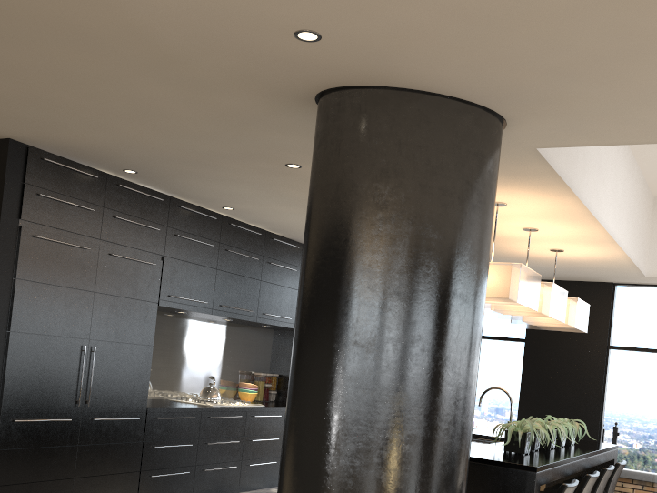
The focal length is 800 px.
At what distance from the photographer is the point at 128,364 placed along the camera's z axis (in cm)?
601

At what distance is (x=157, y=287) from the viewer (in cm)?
631

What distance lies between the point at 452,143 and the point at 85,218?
305 centimetres

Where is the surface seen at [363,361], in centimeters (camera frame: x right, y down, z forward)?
(15, 49, 338)

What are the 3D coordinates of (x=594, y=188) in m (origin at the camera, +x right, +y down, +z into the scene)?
(1.81, -0.38, 5.63)

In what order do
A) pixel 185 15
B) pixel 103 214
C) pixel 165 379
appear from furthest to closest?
pixel 165 379 > pixel 103 214 > pixel 185 15

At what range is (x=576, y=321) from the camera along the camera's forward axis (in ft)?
22.2

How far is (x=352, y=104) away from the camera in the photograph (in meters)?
3.57

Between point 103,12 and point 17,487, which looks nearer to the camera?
point 103,12

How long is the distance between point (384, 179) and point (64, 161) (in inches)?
112

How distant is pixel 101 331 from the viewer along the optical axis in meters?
5.76

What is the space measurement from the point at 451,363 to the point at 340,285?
598mm

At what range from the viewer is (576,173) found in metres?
5.09

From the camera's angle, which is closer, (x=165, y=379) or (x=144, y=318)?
(x=144, y=318)

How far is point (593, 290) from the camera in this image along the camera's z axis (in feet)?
29.4

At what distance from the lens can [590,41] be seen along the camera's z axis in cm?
290

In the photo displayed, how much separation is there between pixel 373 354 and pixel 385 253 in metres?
0.43

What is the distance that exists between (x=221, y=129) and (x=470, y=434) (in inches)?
82.6

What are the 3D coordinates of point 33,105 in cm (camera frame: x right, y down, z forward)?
(-157, -74, 433)

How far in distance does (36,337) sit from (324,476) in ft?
8.96

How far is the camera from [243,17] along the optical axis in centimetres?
298

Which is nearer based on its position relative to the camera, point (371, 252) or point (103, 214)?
point (371, 252)

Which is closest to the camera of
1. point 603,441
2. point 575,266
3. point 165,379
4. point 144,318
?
point 144,318
